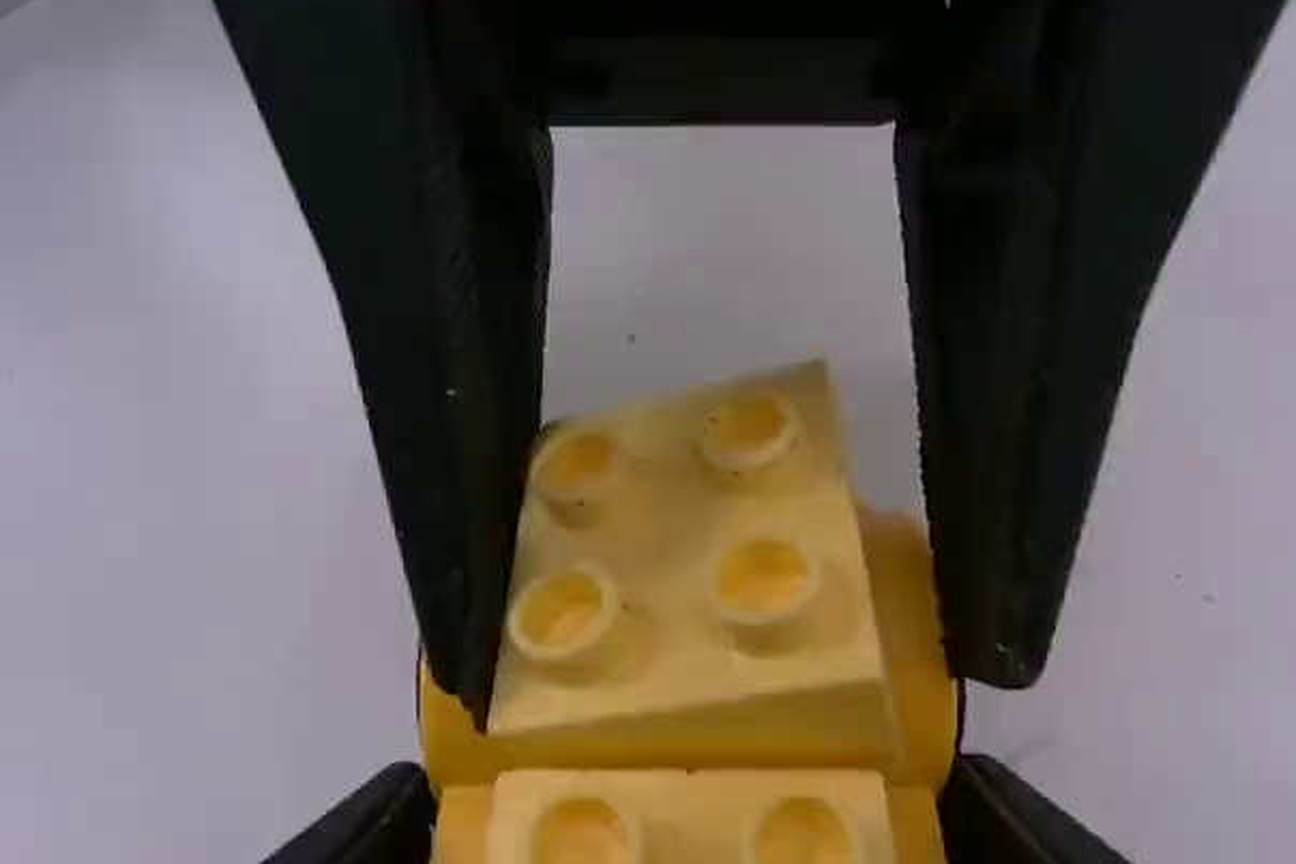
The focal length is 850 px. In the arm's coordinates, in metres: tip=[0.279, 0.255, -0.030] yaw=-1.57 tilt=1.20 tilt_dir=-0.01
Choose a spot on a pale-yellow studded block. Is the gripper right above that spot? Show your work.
Pale-yellow studded block: at (694, 601)
Going straight down, the gripper lands at: (695, 807)
Gap right in the image ≈ 0.000 m
Gap up in the image ≈ 0.004 m
Image right, in the arm's axes = (cos(yaw), sin(yaw)) = (cos(-1.57), sin(-1.57)) = (0.001, -1.000)
Image up, in the arm's axes = (-sin(yaw), cos(yaw)) = (1.000, 0.001)
Move = gap right × image right + gap up × image up = 0.000 × (0.001, -1.000) + 0.004 × (1.000, 0.001) = (0.004, 0.000) m
New position = tip + move = (0.279, 0.255) + (0.004, 0.000) = (0.283, 0.255) m
Distance to move = √(0.004² + 0.000²) = 0.004 m
Lined up (within 0.02 m)? 0.004 < 0.02, so yes
